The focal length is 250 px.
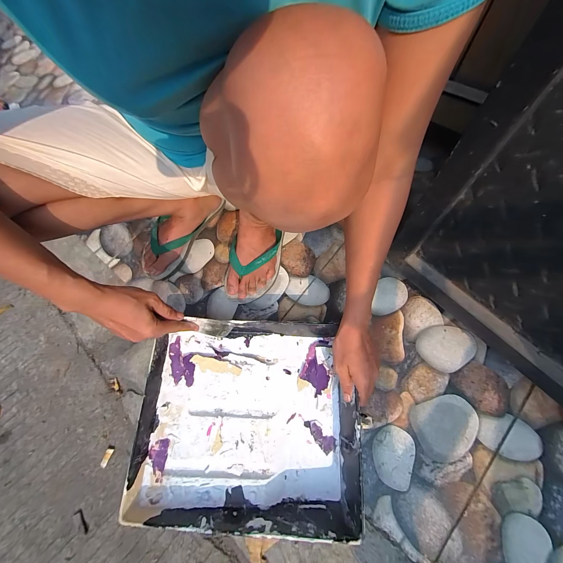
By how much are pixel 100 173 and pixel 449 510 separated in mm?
700

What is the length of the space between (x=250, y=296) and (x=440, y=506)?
0.452 m

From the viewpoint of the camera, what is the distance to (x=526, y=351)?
0.361 m

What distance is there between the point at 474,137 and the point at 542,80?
0.190ft

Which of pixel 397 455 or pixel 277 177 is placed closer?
pixel 277 177

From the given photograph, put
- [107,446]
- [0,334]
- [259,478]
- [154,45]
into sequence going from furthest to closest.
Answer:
[0,334] > [107,446] > [259,478] > [154,45]

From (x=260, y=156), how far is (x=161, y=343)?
0.416m

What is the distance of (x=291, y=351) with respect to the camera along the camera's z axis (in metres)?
0.468

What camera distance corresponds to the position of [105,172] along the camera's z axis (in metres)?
0.345

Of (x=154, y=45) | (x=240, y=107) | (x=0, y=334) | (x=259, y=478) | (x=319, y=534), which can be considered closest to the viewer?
(x=240, y=107)

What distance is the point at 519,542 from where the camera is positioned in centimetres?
35.8

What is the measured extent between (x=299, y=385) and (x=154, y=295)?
0.283 m

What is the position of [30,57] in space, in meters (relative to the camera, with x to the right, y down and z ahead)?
(-0.893, -0.798, 0.902)

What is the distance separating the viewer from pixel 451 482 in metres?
0.392

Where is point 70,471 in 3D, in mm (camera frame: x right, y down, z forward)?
(-361, 325, 434)

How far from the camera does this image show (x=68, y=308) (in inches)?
11.43

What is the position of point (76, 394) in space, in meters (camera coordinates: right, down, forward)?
(-0.392, 0.217, 0.486)

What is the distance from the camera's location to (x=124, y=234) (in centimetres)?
60.6

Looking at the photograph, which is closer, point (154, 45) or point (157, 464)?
point (154, 45)

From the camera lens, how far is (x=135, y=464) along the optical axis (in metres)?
0.381

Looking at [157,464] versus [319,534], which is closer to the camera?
[319,534]

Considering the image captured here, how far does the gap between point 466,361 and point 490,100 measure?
0.395 metres

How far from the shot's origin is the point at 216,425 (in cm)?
41.8
